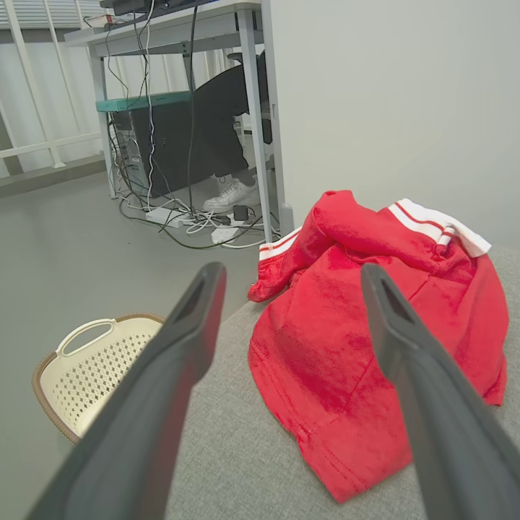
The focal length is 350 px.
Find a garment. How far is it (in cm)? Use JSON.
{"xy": [341, 339], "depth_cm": 25.4}
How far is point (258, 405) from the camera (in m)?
0.257
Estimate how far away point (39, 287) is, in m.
1.295
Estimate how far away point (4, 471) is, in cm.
69.1
